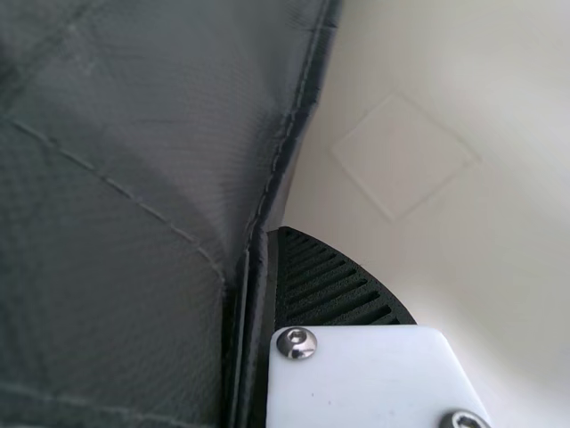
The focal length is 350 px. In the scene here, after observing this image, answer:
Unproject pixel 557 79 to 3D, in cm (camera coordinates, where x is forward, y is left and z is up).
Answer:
(16.1, -12.6, 6.2)

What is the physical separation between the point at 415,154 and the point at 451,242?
50mm

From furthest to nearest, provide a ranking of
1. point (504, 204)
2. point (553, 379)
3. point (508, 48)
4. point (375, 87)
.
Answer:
point (375, 87), point (508, 48), point (504, 204), point (553, 379)

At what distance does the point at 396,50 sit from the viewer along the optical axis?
8.22 inches

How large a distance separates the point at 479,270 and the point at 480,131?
0.068 meters

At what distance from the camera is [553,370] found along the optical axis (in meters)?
0.128

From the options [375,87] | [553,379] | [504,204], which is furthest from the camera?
[375,87]

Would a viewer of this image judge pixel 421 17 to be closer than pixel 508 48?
No

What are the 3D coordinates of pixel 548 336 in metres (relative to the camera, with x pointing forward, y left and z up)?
(0.132, -0.100, -0.047)

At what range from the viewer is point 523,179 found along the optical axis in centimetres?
15.4

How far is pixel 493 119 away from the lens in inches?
6.63

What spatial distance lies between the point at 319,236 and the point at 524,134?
109 mm

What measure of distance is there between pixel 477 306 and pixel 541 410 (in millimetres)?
40

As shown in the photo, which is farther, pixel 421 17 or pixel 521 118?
pixel 421 17

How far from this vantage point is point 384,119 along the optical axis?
0.197 m

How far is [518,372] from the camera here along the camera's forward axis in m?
0.133

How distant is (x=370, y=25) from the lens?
0.737 feet

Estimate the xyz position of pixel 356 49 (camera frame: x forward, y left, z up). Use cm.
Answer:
(22.3, -4.6, 10.5)

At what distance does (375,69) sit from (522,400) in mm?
181

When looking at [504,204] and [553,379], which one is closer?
[553,379]

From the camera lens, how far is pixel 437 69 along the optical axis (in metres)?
0.192

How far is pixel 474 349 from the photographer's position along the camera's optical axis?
0.142m
